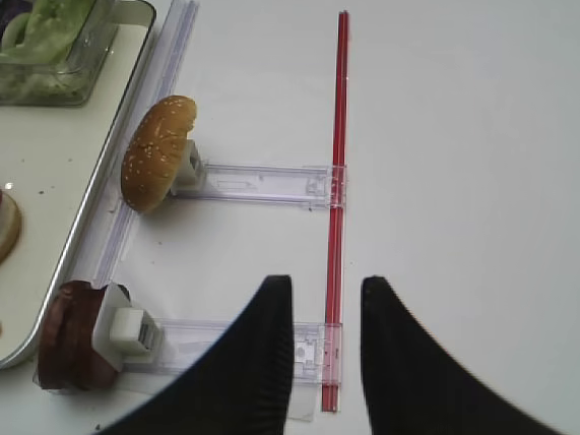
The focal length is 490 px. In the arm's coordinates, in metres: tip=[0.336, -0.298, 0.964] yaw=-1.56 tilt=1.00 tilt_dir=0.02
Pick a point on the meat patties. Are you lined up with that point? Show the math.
Meat patties: pixel (68, 349)
Going straight down, the gripper lands: below the picture
Gap right in the picture ≈ -0.142 m
Gap up in the picture ≈ 0.041 m
Picture right, in the arm's axes = (cos(yaw), sin(yaw)) = (cos(-1.56), sin(-1.56)) = (0.011, -1.000)
Picture up, in the arm's axes = (-sin(yaw), cos(yaw)) = (1.000, 0.011)
Move = gap right · picture right + gap up · picture up = -0.142 · (0.011, -1.000) + 0.041 · (1.000, 0.011) = (0.039, 0.142) m
Target = tip + move = (0.336, -0.298) + (0.039, 0.142) = (0.375, -0.156) m
Length of the move = √(0.039² + 0.142²) = 0.147 m
Lined up (within 0.02 m)? 0.147 ≥ 0.02, so no
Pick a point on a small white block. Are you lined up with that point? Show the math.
Small white block: pixel (124, 327)
Going straight down, the gripper lands: below the picture
Gap right in the picture ≈ -0.117 m
Gap up in the picture ≈ 0.055 m
Picture right, in the arm's axes = (cos(yaw), sin(yaw)) = (cos(-1.56), sin(-1.56)) = (0.011, -1.000)
Picture up, in the arm's axes = (-sin(yaw), cos(yaw)) = (1.000, 0.011)
Move = gap right · picture right + gap up · picture up = -0.117 · (0.011, -1.000) + 0.055 · (1.000, 0.011) = (0.054, 0.118) m
Target = tip + move = (0.336, -0.298) + (0.054, 0.118) = (0.390, -0.180) m
Length of the move = √(0.054² + 0.118²) = 0.130 m
Lined up (within 0.02 m)? 0.130 ≥ 0.02, so no
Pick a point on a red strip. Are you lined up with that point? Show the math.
Red strip: pixel (339, 152)
Going straight down, the gripper lands: below the picture
Gap right in the picture ≈ 0.011 m
Gap up in the picture ≈ 0.222 m
Picture right, in the arm's axes = (cos(yaw), sin(yaw)) = (cos(-1.56), sin(-1.56)) = (0.011, -1.000)
Picture up, in the arm's axes = (-sin(yaw), cos(yaw)) = (1.000, 0.011)
Move = gap right · picture right + gap up · picture up = 0.011 · (0.011, -1.000) + 0.222 · (1.000, 0.011) = (0.222, -0.009) m
Target = tip + move = (0.336, -0.298) + (0.222, -0.009) = (0.558, -0.307) m
Length of the move = √(0.222² + (-0.009)²) = 0.222 m
Lined up (within 0.02 m)? 0.222 ≥ 0.02, so no
